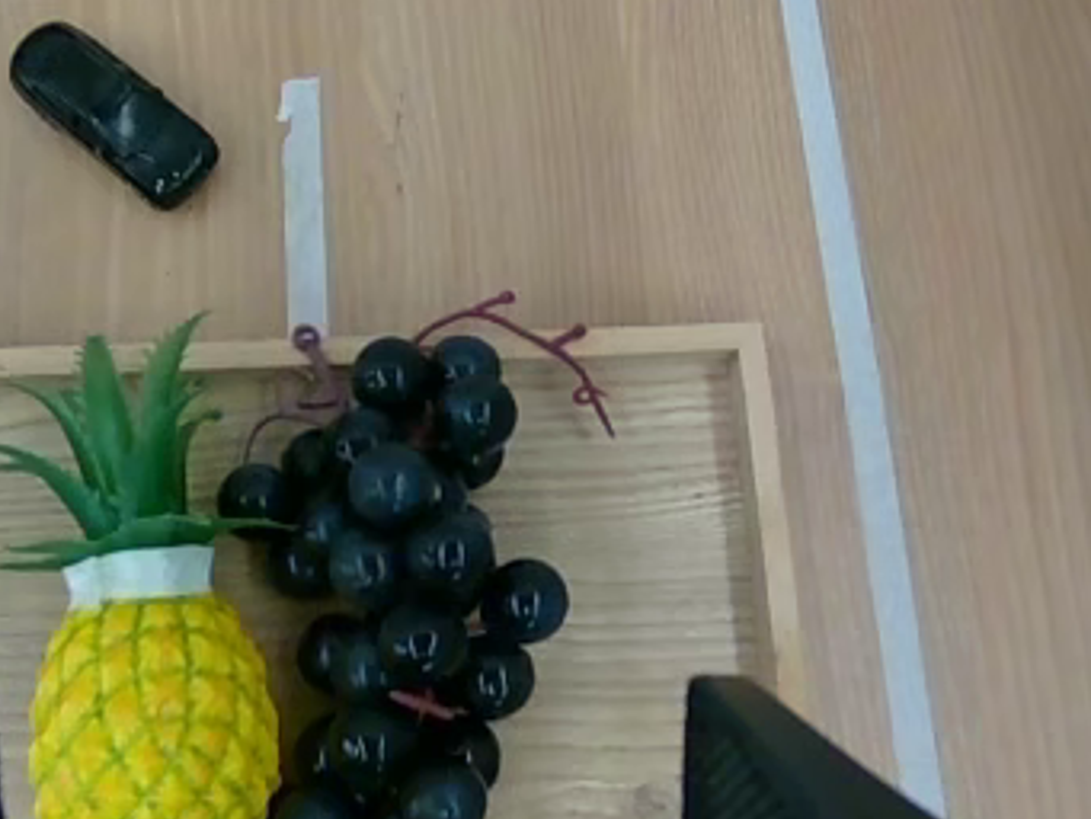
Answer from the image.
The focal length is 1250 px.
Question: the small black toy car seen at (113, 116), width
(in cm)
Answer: about 2.7 cm

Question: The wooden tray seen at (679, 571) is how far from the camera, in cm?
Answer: about 35.0 cm

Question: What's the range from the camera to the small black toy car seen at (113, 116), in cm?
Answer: about 36.4 cm

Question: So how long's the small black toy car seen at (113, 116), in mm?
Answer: about 68 mm

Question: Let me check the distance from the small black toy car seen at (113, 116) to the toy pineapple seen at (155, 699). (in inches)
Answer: about 6.9 in

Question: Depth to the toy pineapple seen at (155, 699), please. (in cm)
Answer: about 28.1 cm

